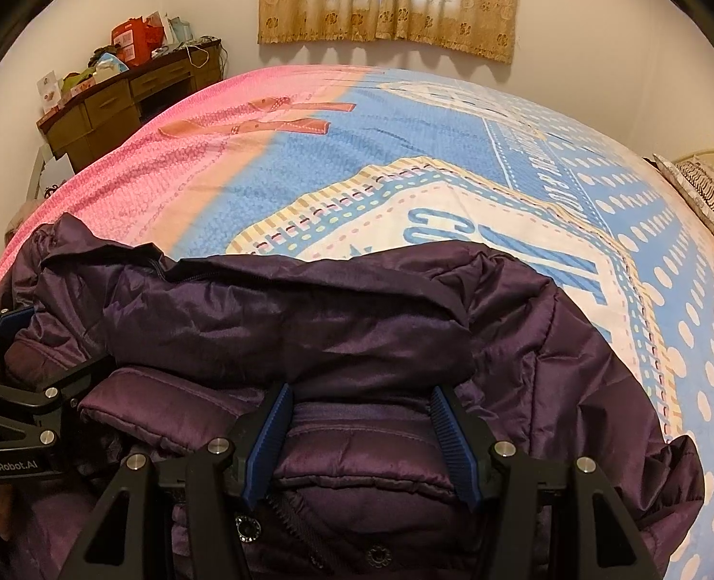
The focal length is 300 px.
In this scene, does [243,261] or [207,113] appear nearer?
[243,261]

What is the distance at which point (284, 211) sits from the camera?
7.89 inches

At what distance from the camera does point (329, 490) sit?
0.257 feet

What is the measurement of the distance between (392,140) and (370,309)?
0.255m

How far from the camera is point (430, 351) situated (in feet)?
0.344

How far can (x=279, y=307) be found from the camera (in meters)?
0.109

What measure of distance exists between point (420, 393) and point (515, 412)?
0.148 feet

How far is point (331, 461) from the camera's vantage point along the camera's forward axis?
0.082 m

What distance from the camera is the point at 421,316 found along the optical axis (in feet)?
0.351

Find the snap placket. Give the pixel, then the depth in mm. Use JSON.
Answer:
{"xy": [376, 554], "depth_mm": 70}

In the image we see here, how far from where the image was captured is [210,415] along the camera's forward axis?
3.72 inches

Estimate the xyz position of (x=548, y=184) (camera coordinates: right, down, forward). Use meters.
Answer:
(0.215, -0.124, 0.270)

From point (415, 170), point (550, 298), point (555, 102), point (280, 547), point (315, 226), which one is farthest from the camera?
point (555, 102)

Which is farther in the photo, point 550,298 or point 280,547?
point 550,298

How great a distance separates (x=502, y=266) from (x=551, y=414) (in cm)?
7.5

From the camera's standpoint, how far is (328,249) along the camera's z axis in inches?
6.92

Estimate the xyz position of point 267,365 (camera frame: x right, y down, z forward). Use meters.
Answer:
(-0.034, 0.028, 0.107)

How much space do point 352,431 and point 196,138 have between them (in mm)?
393
